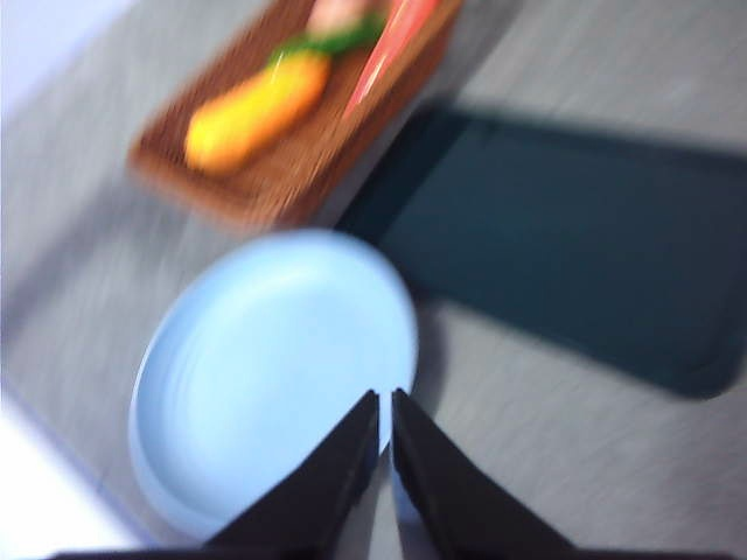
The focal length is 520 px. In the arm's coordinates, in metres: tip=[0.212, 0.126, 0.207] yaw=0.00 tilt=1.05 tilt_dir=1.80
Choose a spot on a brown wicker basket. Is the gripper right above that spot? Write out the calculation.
Brown wicker basket: at (284, 183)
Spot straight below the gripper: (519, 545)
Offset right in the picture ≈ -0.117 m
Offset up in the picture ≈ 0.221 m
Picture right, in the arm's axes = (cos(yaw), sin(yaw)) = (cos(0.00), sin(0.00)) = (1.000, 0.000)
Picture up, in the arm's axes = (-sin(yaw), cos(yaw)) = (0.000, 1.000)
Move = offset right × picture right + offset up × picture up = -0.117 × (1.000, 0.000) + 0.221 × (0.000, 1.000) = (-0.117, 0.221) m
Target = tip + move = (0.212, 0.126) + (-0.117, 0.221) = (0.095, 0.347) m
Length of the move = √((-0.117)² + 0.221²) = 0.250 m
Lined up (within 0.02 m)? 0.250 ≥ 0.02, so no
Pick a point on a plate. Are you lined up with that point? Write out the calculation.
Plate: at (297, 323)
Spot straight below the gripper: (519, 545)
Offset right in the picture ≈ -0.133 m
Offset up in the picture ≈ 0.147 m
Picture right, in the arm's axes = (cos(yaw), sin(yaw)) = (cos(0.00), sin(0.00)) = (1.000, 0.000)
Picture up, in the arm's axes = (-sin(yaw), cos(yaw)) = (0.000, 1.000)
Move = offset right × picture right + offset up × picture up = -0.133 × (1.000, 0.000) + 0.147 × (0.000, 1.000) = (-0.133, 0.147) m
Target = tip + move = (0.212, 0.126) + (-0.133, 0.147) = (0.079, 0.273) m
Length of the move = √((-0.133)² + 0.147²) = 0.198 m
Lined up (within 0.02 m)? 0.198 ≥ 0.02, so no
